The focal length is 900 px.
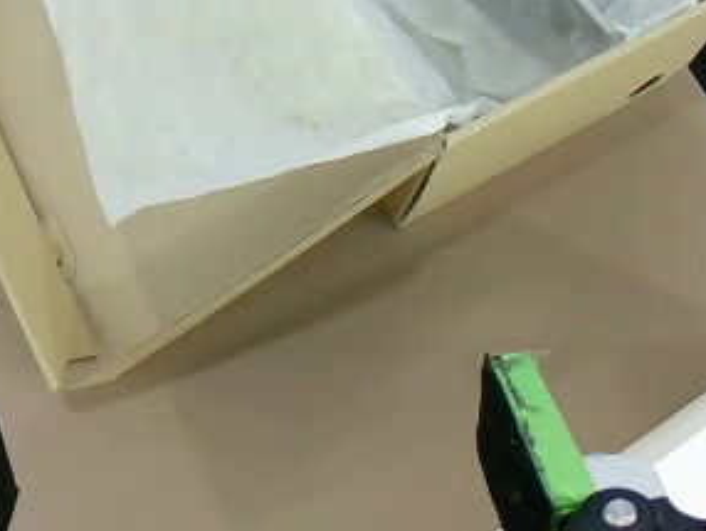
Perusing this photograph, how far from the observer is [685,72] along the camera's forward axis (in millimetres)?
627

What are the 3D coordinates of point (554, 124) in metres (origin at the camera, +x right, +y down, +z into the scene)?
(0.125, -0.084, 0.544)

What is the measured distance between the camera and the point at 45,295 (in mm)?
572

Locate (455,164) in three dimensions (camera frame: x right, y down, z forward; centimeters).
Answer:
(5.9, -5.6, 50.7)

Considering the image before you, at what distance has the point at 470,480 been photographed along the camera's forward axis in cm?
56.3

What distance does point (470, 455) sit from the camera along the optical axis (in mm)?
566

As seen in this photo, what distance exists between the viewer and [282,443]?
571mm

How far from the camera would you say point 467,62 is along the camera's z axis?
59.1 centimetres

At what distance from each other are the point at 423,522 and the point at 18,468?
0.27 meters

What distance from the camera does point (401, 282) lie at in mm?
595

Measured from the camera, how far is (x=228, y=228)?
581 millimetres

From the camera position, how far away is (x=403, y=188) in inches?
21.13

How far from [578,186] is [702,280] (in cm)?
10.7

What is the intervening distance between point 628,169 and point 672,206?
41 millimetres

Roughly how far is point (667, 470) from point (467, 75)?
0.31m

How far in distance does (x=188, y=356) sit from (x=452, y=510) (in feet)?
0.65

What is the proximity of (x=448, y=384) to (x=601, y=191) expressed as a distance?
0.554ft

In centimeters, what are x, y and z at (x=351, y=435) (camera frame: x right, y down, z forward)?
(0.1, 10.9, 57.0)
